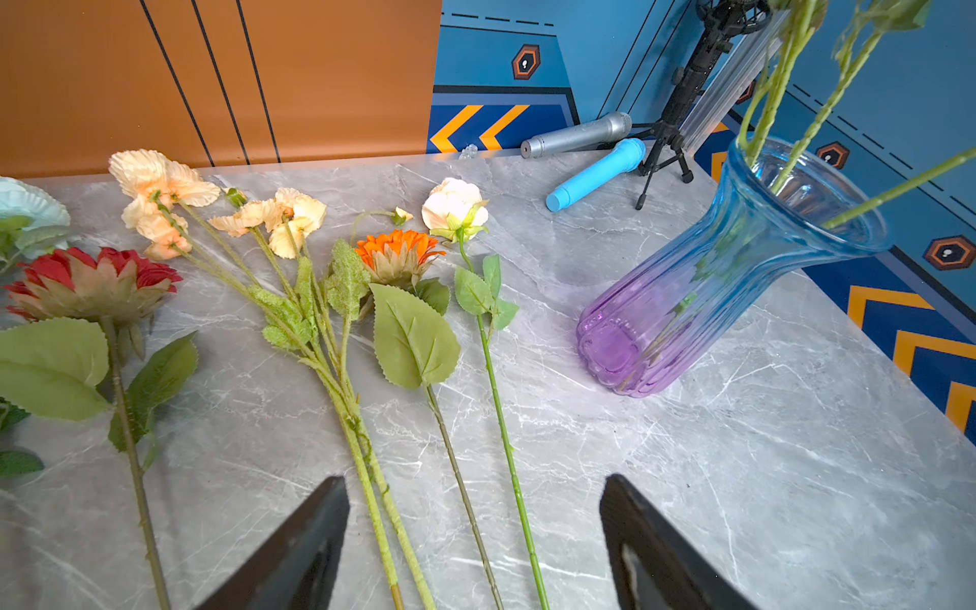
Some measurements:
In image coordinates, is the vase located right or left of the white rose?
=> Right
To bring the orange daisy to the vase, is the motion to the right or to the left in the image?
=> Right
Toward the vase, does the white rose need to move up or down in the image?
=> Down
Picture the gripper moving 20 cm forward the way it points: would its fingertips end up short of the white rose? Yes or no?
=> Yes
